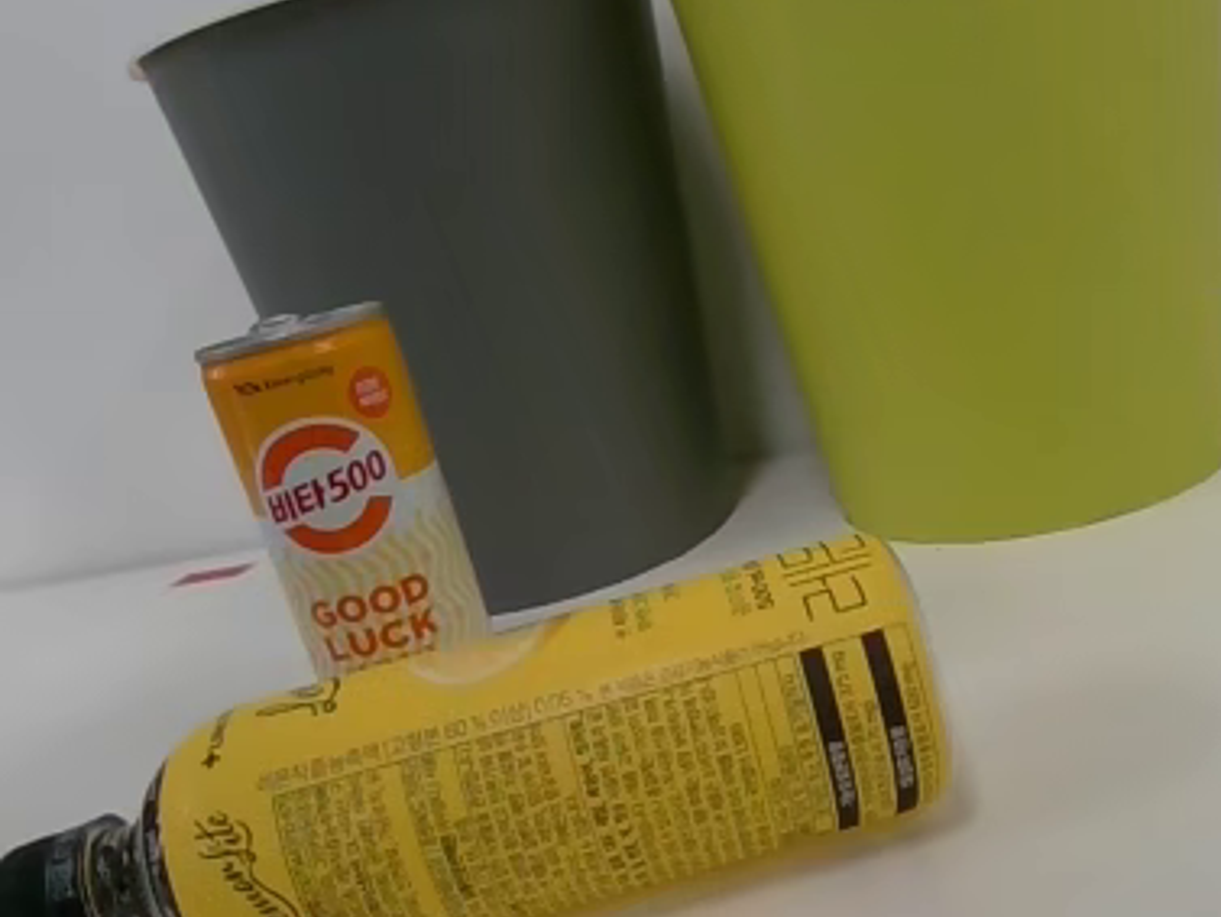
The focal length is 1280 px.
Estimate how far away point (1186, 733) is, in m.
0.30
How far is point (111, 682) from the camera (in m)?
0.54
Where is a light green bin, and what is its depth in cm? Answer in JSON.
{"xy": [989, 131], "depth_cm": 38.9}
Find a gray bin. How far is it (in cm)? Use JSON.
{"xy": [490, 228], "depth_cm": 44.7}
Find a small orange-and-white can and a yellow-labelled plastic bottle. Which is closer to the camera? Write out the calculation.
Small orange-and-white can: at (338, 503), depth ≈ 33.6 cm
Yellow-labelled plastic bottle: at (536, 769), depth ≈ 25.6 cm
Compare the depths: 25.6 < 33.6
Closer: yellow-labelled plastic bottle
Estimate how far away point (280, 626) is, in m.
0.56
